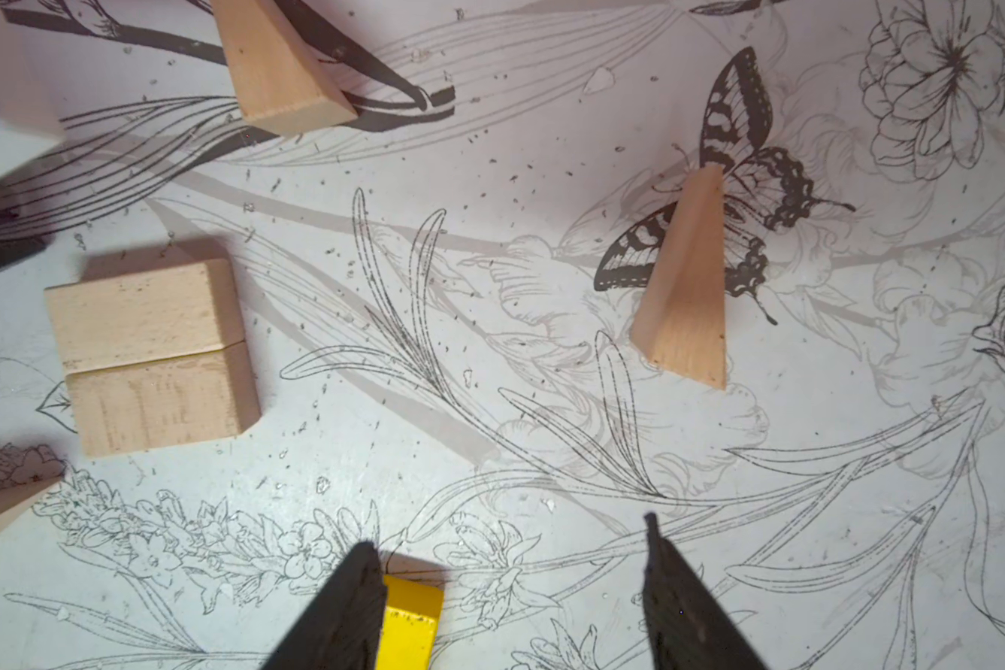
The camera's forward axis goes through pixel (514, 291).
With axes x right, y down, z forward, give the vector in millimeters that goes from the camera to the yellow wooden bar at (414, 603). (-36, 111, 189)
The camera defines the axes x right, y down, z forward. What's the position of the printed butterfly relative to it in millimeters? (92, -28, 180)
